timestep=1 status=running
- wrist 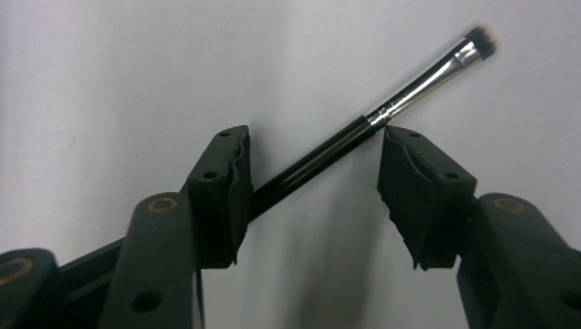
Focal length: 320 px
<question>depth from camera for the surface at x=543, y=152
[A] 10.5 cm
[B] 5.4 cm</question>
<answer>A</answer>
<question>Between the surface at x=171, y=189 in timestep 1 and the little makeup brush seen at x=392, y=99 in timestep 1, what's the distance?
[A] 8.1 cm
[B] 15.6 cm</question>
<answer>A</answer>
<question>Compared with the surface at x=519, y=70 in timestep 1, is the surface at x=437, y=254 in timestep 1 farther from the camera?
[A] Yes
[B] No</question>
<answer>B</answer>
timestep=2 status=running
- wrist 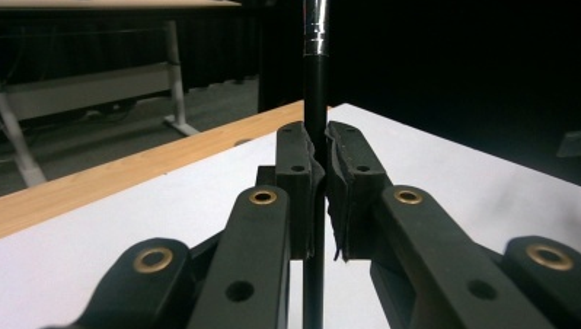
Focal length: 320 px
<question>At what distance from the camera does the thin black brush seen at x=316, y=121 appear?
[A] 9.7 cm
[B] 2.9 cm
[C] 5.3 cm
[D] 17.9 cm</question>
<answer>A</answer>
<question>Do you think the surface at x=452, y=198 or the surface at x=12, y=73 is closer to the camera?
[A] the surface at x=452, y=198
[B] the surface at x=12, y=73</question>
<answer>A</answer>
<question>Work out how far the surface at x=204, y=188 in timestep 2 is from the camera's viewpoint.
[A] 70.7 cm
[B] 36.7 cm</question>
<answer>B</answer>
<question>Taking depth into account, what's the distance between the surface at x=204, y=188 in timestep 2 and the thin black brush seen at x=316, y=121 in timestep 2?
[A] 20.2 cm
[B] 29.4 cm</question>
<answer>B</answer>
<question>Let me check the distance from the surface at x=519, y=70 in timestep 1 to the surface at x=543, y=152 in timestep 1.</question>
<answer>2.9 cm.</answer>
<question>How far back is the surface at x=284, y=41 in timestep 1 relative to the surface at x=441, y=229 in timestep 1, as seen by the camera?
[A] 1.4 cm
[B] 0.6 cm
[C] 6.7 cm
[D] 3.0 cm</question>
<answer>D</answer>
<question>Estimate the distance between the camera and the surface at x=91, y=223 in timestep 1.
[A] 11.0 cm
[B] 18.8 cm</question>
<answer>A</answer>
